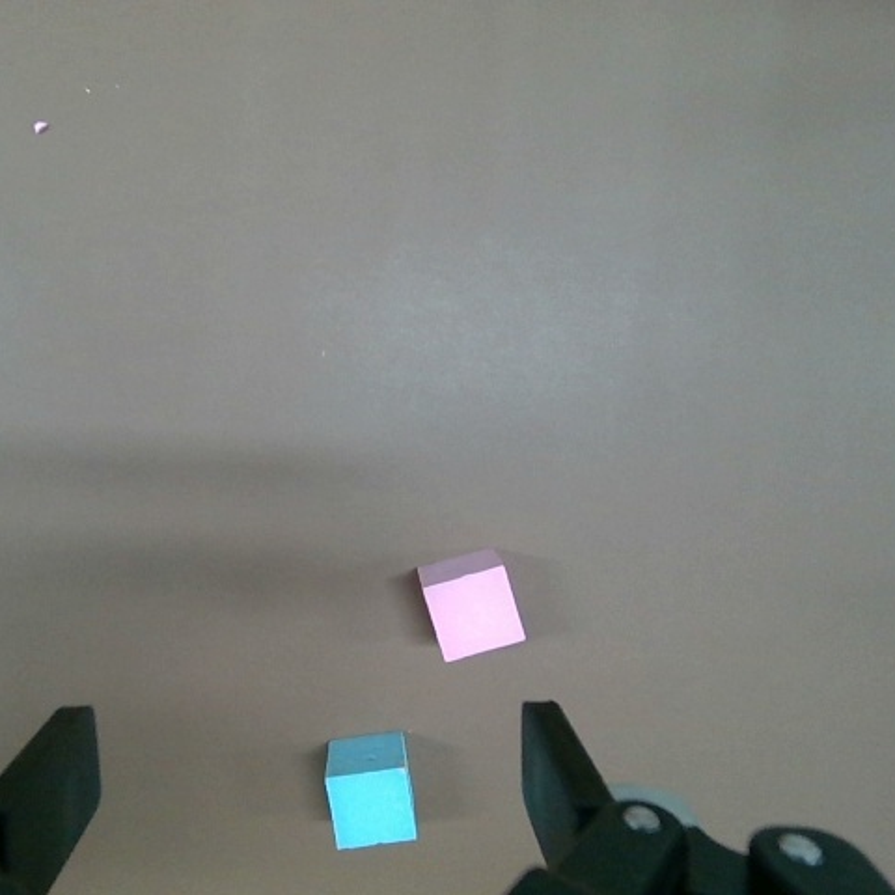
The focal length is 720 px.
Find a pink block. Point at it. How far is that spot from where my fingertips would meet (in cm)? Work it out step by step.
Where the fingertips would meet: at (311, 713), depth ~ 16.4 cm
Pink block: at (468, 588), depth ~ 52.2 cm
Forward = object depth - fingertip depth = 52.2 - 16.4 = 35.8 cm
Right of the fingertips ~ 9.0 cm
Down from the fingertips ~ 4.0 cm
Distance = sqrt(forward**2 + right**2 + down**2) = sqrt(35.8**2 + 9.0**2 + 4.0**2) = 37.1 cm
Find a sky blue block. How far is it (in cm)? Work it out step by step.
Position in the image: (368, 784)
Edges: (329, 795), (411, 785)
Size in the image = sqrt((411 - 329)**2 + (795 - 785)**2) = 83 px
Real size ~ 6.1 cm
Distance = focal length * real size / size in the image = 720 * 6.1 / 83 = 52.9 cm
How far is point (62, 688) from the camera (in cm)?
59.1
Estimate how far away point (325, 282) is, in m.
0.558
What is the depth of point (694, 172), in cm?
54.5
